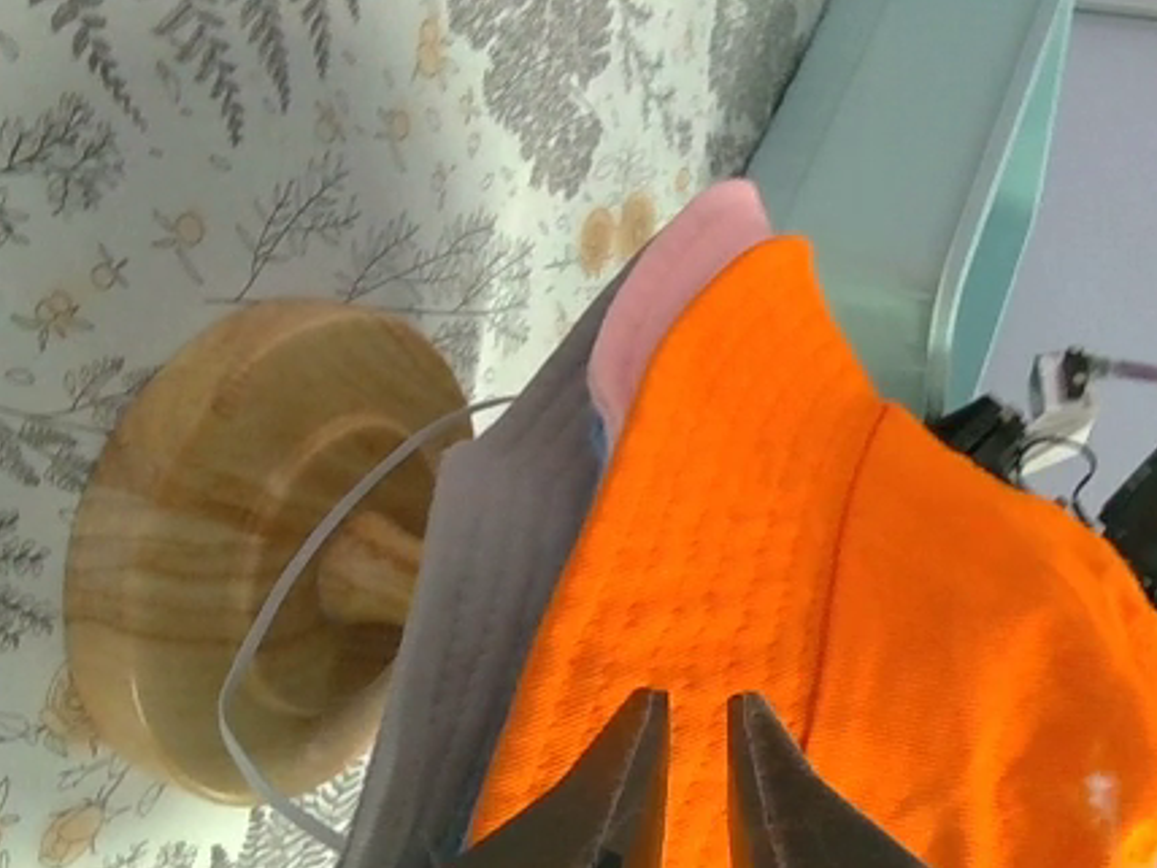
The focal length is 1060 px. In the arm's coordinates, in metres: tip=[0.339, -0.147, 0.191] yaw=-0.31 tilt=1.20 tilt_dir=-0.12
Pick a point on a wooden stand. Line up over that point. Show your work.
Wooden stand: pixel (244, 439)
Going straight down, the gripper lands: left of the image
Offset right in the image ≈ 0.075 m
Offset up in the image ≈ -0.037 m
Image right, in the arm's axes = (cos(yaw), sin(yaw)) = (cos(-0.31), sin(-0.31)) = (0.952, -0.305)
Image up, in the arm's axes = (-sin(yaw), cos(yaw)) = (0.305, 0.952)
Move = offset right × image right + offset up × image up = 0.075 × (0.952, -0.305) + (-0.037) × (0.305, 0.952) = (0.060, -0.058) m
New position = tip + move = (0.339, -0.147) + (0.060, -0.058) = (0.399, -0.205) m
Distance to move = √(0.060² + (-0.058)²) = 0.083 m
Lined up to begin with (within 0.02 m)? 0.083 ≥ 0.02, so no
